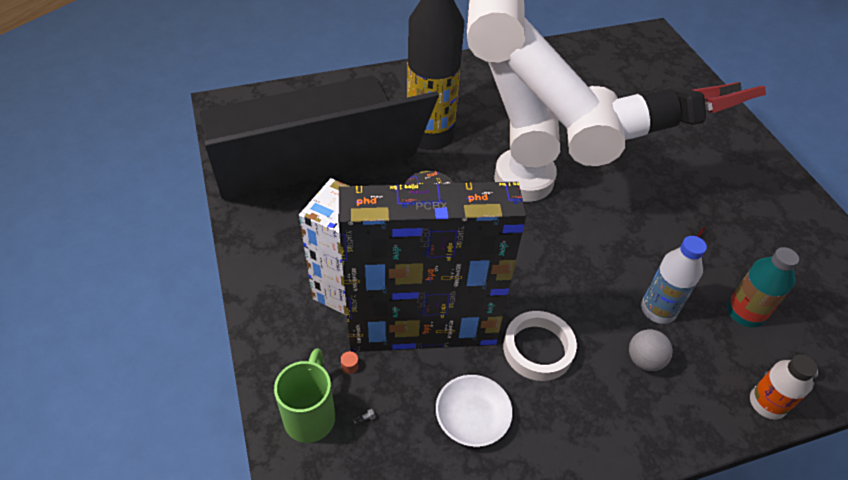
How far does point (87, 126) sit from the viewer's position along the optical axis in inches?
85.06

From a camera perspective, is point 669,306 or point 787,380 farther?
point 669,306

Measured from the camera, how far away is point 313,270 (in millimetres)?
930

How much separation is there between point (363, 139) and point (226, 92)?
0.385 metres

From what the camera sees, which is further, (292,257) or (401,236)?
(292,257)

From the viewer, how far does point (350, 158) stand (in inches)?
43.76

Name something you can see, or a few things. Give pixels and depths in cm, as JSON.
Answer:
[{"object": "cylinder", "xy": [349, 362], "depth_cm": 90.5}, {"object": "box", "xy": [428, 262], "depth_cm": 79.1}]

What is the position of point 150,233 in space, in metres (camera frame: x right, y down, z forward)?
(-0.771, -0.018, 1.893)

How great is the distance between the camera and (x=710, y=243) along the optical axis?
1.090 metres

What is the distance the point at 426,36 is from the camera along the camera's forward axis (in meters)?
1.025

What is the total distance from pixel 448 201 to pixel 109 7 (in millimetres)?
2377

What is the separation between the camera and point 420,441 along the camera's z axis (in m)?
0.861

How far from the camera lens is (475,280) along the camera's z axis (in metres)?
0.826

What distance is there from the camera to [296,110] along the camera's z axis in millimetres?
1240

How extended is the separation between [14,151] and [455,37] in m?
1.678

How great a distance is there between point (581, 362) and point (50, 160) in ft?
5.944

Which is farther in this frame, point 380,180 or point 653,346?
point 380,180

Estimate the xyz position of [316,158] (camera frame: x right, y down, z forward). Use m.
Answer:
(-0.171, -0.129, 1.066)
